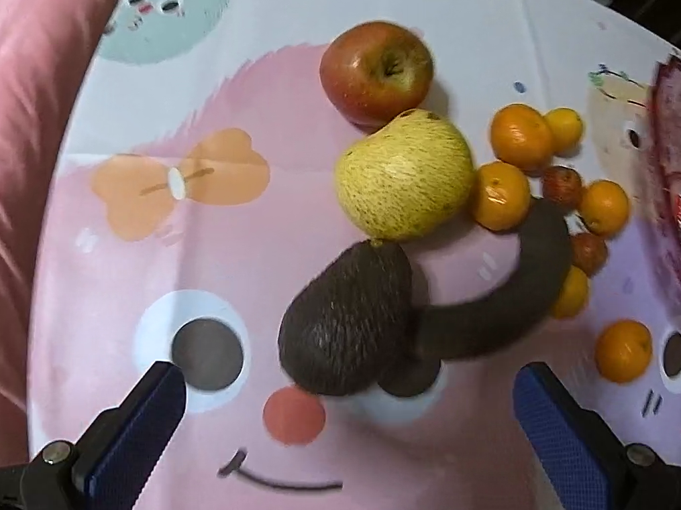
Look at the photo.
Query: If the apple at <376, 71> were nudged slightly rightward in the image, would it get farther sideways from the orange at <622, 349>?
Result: No.
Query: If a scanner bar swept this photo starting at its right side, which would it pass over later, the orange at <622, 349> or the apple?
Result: The apple.
